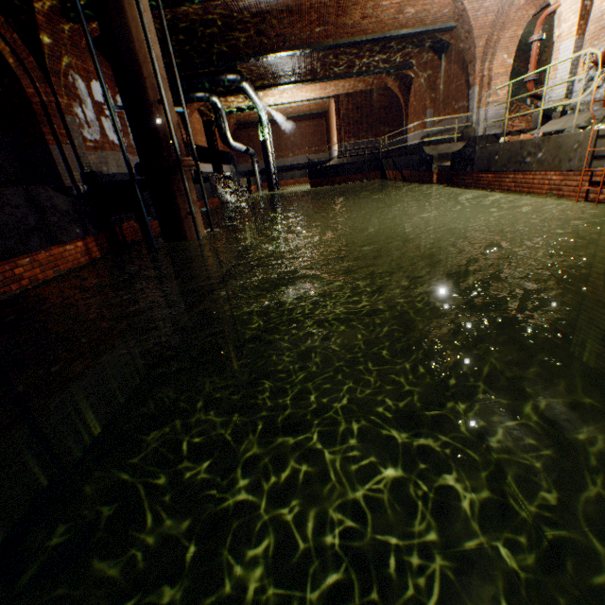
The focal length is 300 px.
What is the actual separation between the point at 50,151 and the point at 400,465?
11.7 m

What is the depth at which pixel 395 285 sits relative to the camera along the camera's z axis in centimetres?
1307

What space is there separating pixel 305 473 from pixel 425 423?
2.68 meters

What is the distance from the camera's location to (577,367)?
19.9 feet

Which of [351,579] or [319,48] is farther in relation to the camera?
[319,48]

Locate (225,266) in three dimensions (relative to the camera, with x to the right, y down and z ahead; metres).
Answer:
(-3.92, -1.85, 15.40)

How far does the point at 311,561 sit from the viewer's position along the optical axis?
4520mm

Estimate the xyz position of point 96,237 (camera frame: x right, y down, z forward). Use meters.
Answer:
(-4.41, -1.39, 6.48)

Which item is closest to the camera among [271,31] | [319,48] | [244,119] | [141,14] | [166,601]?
[166,601]

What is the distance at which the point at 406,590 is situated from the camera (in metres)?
4.09

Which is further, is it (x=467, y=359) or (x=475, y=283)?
(x=475, y=283)

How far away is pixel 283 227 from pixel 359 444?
66.6 ft

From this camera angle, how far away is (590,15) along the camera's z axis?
7516mm

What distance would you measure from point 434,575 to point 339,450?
92.3 inches

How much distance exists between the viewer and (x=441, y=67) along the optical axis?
15.4 meters

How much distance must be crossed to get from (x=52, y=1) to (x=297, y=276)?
1221 centimetres

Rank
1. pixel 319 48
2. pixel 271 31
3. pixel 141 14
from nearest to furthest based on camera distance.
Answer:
pixel 141 14 → pixel 271 31 → pixel 319 48

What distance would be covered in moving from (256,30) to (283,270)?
10410 mm

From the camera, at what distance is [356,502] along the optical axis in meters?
5.23

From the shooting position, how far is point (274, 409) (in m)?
7.34

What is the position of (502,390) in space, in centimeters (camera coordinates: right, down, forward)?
(438, 194, 663)

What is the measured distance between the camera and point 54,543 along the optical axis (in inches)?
174

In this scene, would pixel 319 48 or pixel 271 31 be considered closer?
pixel 271 31
